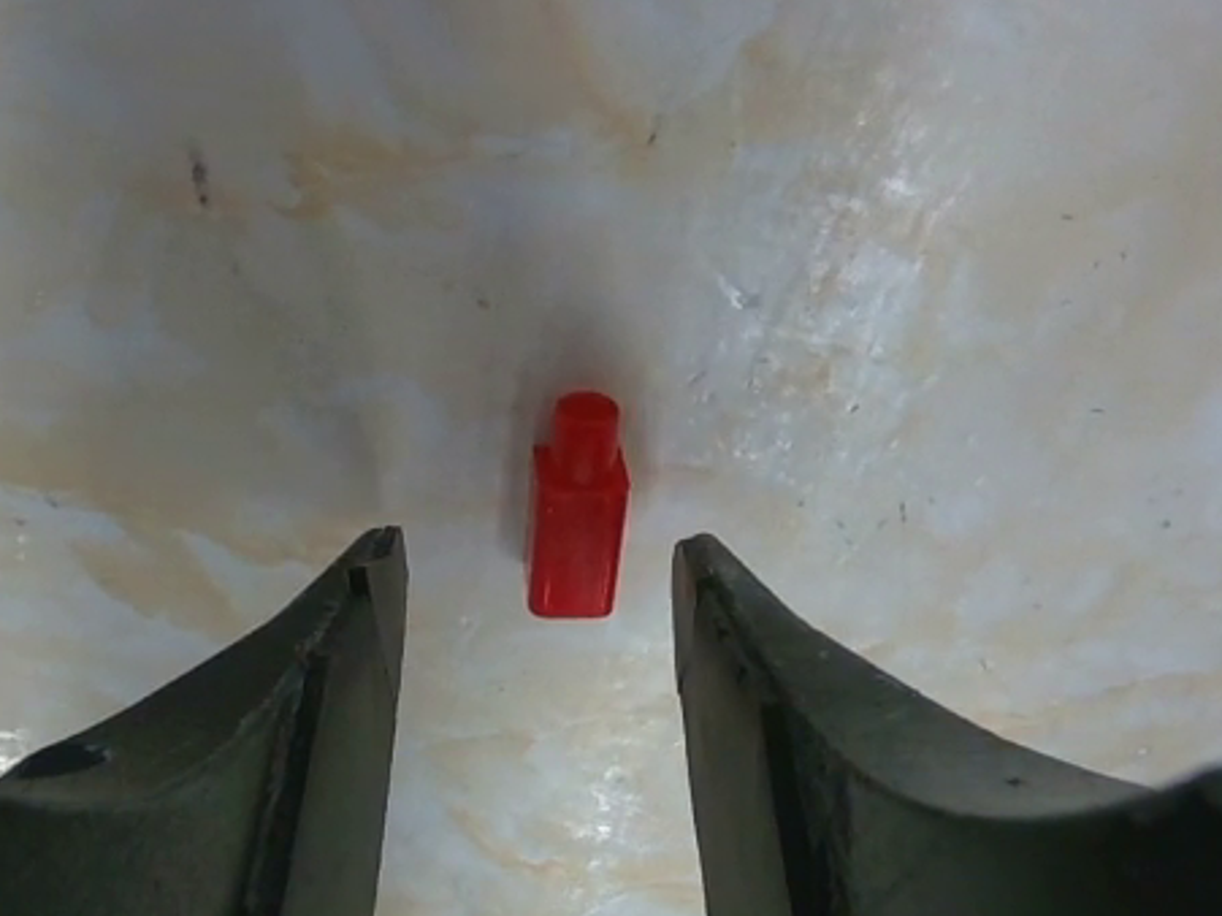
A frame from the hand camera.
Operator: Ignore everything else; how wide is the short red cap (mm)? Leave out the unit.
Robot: 13
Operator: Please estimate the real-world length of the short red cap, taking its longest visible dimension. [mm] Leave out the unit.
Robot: 34
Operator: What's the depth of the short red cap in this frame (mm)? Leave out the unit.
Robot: 147
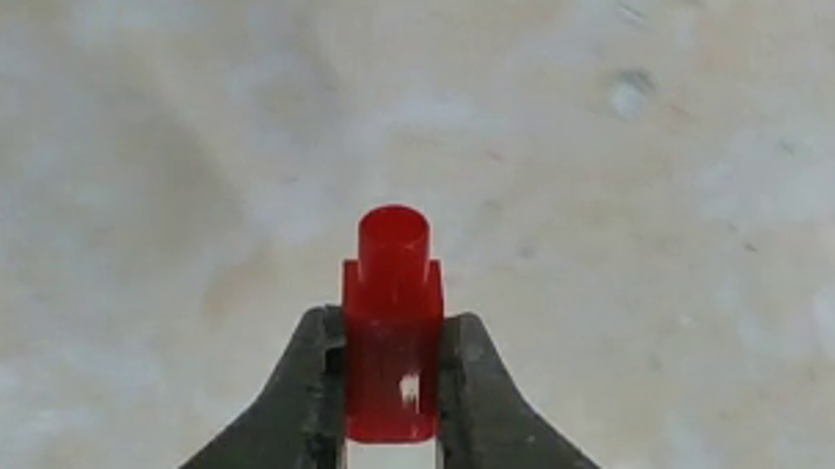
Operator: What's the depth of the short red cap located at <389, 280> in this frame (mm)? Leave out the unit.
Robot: 135
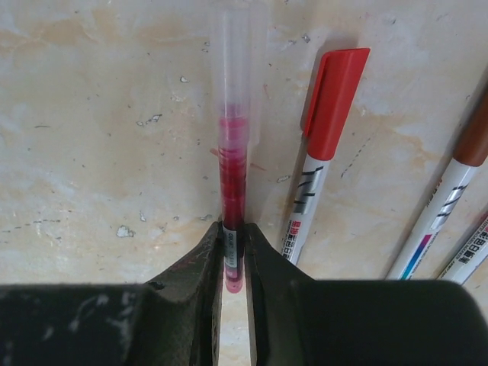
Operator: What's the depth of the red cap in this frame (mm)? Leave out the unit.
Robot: 100
